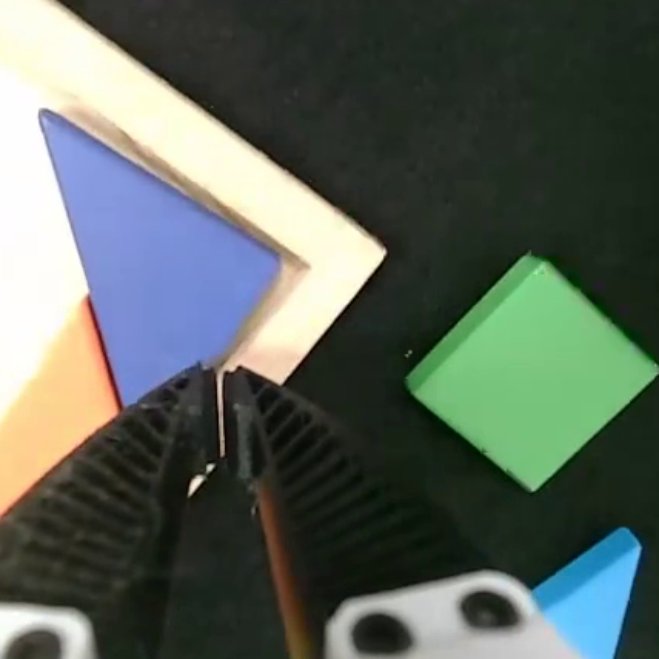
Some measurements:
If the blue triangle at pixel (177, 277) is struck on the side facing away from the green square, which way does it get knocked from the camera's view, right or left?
Right

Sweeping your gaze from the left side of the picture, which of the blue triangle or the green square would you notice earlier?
The blue triangle

